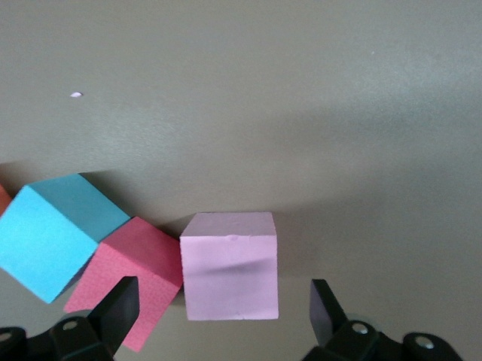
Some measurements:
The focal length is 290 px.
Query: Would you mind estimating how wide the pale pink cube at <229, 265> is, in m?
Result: 0.062 metres
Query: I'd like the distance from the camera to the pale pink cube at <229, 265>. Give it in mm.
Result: 191 millimetres
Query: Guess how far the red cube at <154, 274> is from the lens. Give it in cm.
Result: 19.4 centimetres
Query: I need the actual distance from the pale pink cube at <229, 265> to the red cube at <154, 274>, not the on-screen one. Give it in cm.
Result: 5.0 centimetres
